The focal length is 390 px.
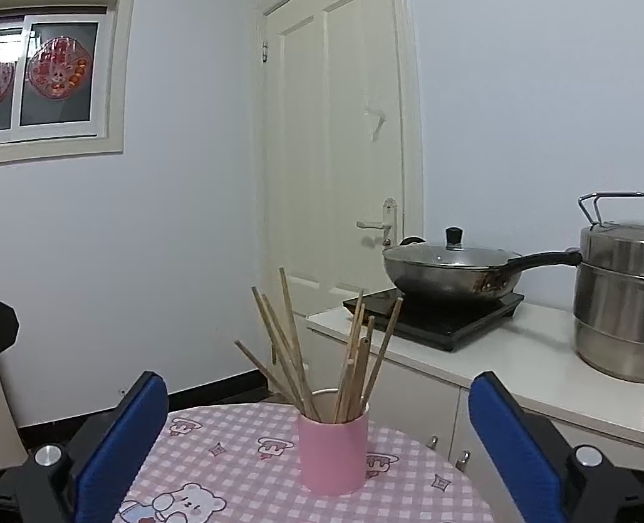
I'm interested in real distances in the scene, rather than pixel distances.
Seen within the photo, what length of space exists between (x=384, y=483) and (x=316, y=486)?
85 millimetres

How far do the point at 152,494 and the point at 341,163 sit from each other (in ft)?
4.159

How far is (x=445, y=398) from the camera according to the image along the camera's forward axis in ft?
1.912

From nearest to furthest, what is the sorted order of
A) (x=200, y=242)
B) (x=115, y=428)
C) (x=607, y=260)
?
1. (x=115, y=428)
2. (x=607, y=260)
3. (x=200, y=242)

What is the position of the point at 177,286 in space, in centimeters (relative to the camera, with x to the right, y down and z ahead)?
(-67.4, 11.6, 172.7)

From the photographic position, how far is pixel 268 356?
81.34 inches

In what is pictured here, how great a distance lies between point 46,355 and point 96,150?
0.922 m

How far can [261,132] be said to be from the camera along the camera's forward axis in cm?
182.4

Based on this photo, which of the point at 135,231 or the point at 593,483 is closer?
the point at 593,483

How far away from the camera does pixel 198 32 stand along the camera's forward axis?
1607 millimetres

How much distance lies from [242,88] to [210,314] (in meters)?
1.146

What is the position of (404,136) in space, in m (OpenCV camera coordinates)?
(0.262, -0.396, 1.173)

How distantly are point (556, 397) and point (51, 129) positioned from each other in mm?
1923

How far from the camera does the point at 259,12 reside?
1694mm

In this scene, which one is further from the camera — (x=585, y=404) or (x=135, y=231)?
(x=135, y=231)

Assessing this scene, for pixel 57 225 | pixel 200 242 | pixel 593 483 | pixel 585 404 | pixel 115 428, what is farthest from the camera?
pixel 200 242

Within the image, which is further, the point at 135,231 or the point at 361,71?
the point at 135,231

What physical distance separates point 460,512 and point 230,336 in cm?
170.2

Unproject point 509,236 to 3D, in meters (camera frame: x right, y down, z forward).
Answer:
(0.500, -0.068, 0.950)

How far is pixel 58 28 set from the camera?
49.09 inches

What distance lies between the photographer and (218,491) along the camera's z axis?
1.296ft

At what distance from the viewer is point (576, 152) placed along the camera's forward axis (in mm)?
768

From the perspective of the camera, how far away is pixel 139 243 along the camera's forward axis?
62.70 inches
